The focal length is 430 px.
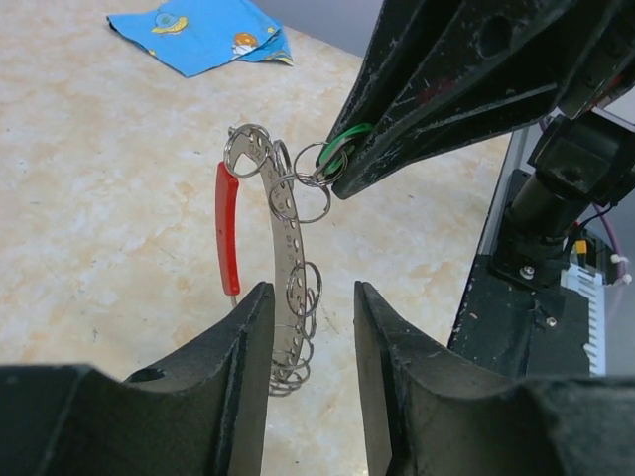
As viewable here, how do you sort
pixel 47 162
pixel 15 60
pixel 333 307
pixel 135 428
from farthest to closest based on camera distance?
1. pixel 15 60
2. pixel 47 162
3. pixel 333 307
4. pixel 135 428

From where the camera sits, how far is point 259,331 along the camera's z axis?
0.350ft

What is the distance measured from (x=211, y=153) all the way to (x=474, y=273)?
0.972 ft

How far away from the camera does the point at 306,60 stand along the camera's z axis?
0.652 metres

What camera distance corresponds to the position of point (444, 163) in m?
0.539

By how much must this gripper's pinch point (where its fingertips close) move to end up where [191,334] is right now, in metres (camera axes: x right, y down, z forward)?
(-0.091, 0.051, 0.164)

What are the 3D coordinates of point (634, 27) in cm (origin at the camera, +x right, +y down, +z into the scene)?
(7.4, -5.0, 10.0)

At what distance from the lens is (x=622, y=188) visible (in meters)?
0.364

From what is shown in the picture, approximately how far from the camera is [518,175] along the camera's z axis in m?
0.539

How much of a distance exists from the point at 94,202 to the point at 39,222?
0.152ft

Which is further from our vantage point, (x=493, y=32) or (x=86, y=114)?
(x=86, y=114)

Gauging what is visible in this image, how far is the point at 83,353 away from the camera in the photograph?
0.940 feet

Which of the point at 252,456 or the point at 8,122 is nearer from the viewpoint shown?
the point at 252,456

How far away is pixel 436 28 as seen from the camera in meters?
0.112

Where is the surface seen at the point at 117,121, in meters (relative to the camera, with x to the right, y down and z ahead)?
(-0.216, -0.126, 0.459)

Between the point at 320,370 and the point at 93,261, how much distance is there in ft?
0.647

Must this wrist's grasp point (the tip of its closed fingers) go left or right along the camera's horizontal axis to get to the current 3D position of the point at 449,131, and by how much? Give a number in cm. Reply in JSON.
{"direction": "right", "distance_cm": 4.7}

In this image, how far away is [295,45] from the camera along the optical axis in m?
0.680

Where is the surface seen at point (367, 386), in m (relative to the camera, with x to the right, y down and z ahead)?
(0.013, 0.039, 0.113)

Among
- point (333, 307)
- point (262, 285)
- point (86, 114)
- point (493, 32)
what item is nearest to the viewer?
point (493, 32)

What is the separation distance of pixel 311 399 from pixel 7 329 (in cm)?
21.2

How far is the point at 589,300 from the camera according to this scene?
16.46 inches

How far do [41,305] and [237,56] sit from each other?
43.8 centimetres

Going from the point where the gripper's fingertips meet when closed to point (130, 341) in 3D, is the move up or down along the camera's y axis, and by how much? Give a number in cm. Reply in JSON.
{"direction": "down", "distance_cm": 5.4}

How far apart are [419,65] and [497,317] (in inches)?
12.68

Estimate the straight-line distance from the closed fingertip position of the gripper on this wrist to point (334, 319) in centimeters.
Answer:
20.5
